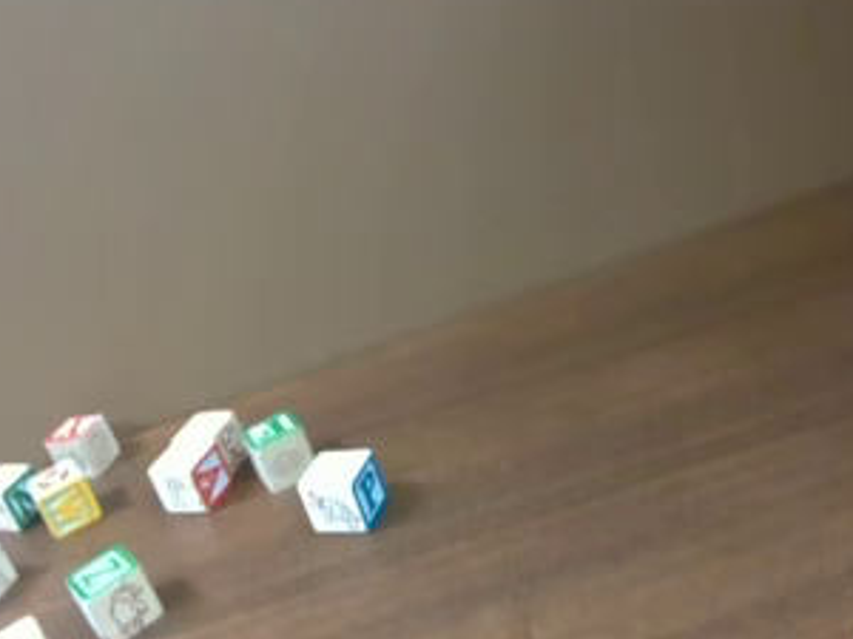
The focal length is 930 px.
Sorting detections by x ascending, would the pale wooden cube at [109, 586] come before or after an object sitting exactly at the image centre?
before

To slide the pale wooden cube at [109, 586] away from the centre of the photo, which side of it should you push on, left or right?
right

